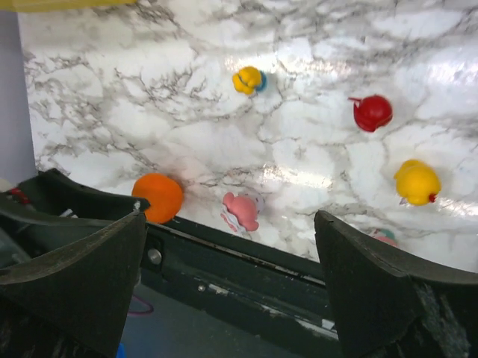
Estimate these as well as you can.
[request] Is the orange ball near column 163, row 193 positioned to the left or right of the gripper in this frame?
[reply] left
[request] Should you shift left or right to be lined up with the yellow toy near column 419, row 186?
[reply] right
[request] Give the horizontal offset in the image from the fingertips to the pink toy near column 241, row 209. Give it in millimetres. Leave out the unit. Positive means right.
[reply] 8
